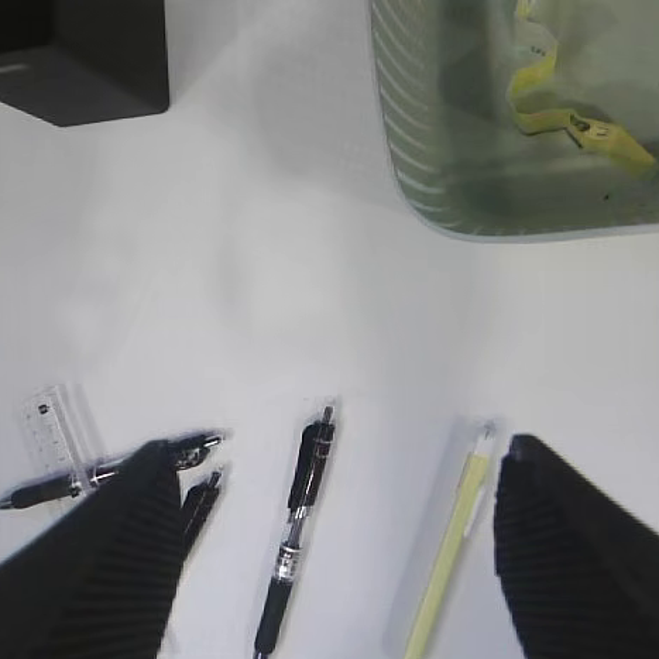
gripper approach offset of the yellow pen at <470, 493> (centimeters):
16.6
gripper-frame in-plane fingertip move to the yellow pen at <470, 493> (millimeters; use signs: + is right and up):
(+69, -144)
